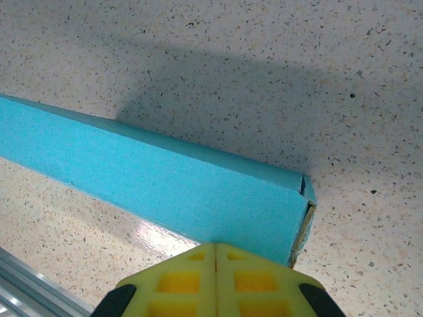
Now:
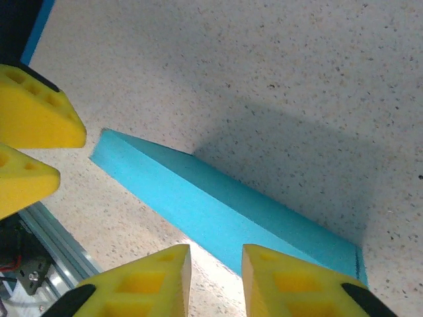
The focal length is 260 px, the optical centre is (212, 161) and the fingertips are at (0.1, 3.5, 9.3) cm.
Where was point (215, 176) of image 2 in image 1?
[142, 132]
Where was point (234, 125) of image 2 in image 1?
[156, 76]
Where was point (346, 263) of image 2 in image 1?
[292, 184]
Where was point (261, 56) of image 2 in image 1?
out of view
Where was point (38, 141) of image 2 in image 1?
out of view
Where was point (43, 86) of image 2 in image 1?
out of view
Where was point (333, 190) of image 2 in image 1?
[270, 126]
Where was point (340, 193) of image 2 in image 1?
[276, 128]
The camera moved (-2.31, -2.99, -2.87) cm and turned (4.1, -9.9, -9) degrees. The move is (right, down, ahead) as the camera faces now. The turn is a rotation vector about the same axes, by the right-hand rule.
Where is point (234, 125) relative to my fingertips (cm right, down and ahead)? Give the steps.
In image 1: (156, 76)
Lens distortion: small
Without the rotation = (156, 76) rotated by (-4.1, 9.9, 9) degrees = (214, 93)
Disparity in y = 93 - 125 = -32 px
Pixels from centre = 93 - 161 = -68 px
Depth = (focal length * move down - pixels from centre * move ahead) / disparity = (260 * (-2.99) - (-68) * (-2.87)) / (-32) = (-777.4 - 195.16) / (-32) = -972.56 / (-32) = 30.4 cm
Right of the camera = (x - centre x) * depth / focal length = (234 - 212) * 30.4 / 260 = 2.6 cm
Down from the camera = (y - centre y) * depth / focal length = (125 - 161) * 30.4 / 260 = -4.2 cm
From the fingertips = (right, down, depth) - fingertips = (2.6, -4.2, 30.4) - (0.1, 3.5, 9.3) = (2.5, -7.7, 21.1) cm
Between the fingers? no
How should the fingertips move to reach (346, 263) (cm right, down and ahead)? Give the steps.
In image 1: (292, 184)
Lens distortion: small
Without the rotation = (292, 184) rotated by (-4.1, 9.9, 9) degrees = (339, 222)
Disparity in y = 222 - 263 = -41 px
Pixels from centre = 222 - 161 = 61 px
Depth = (focal length * move down - pixels from centre * move ahead) / disparity = (260 * (-2.99) - 61 * (-2.87)) / (-41) = (-777.4 - (-175.07)) / (-41) = -602.33 / (-41) = 14.7 cm
Right of the camera: about 7.7 cm
Down from the camera: about 5.9 cm
From the fingertips = (right, down, depth) - fingertips = (7.7, 5.9, 14.7) - (0.1, 3.5, 9.3) = (7.6, 2.4, 5.4) cm
Between the fingers? no
